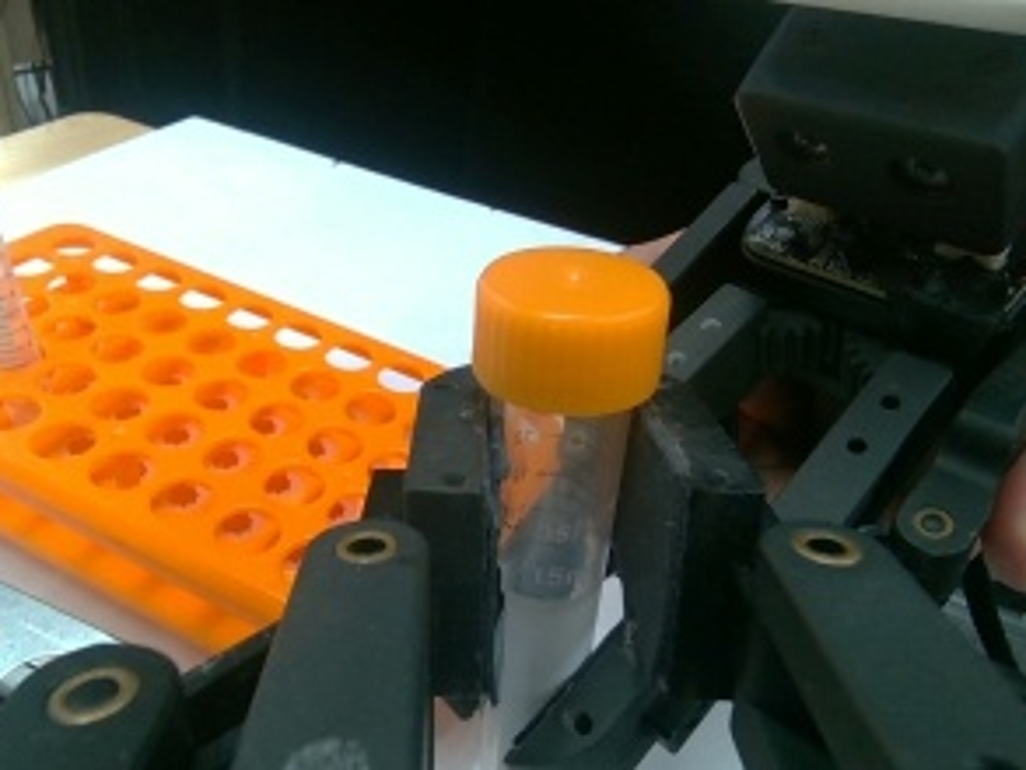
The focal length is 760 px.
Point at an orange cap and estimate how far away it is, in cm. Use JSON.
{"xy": [572, 302], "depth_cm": 8.1}
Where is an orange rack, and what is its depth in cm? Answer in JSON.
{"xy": [159, 456], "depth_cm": 22.9}
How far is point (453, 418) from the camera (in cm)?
8.9
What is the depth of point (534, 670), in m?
0.100
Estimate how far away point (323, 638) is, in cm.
6.0
